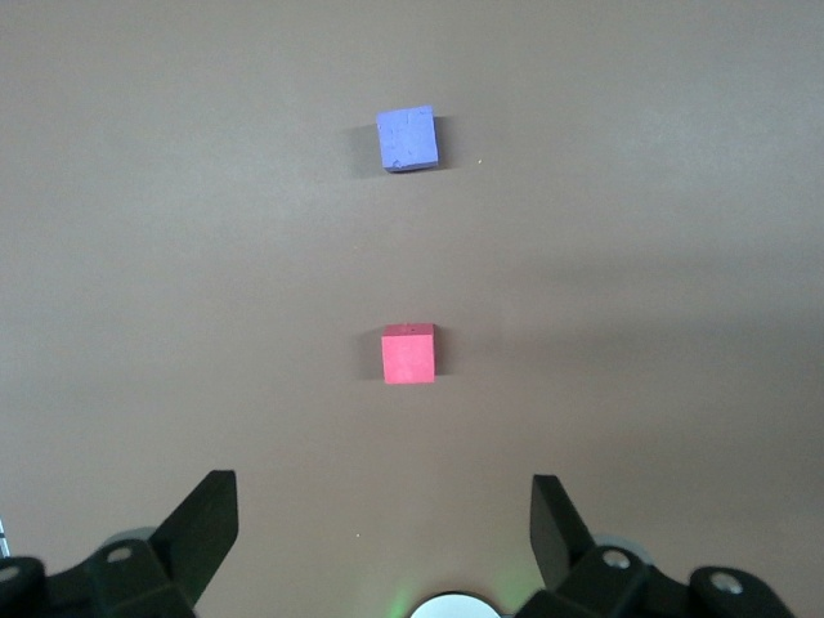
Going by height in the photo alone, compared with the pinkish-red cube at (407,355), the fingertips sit lower.
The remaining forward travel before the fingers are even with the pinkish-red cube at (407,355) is 42.9 centimeters.
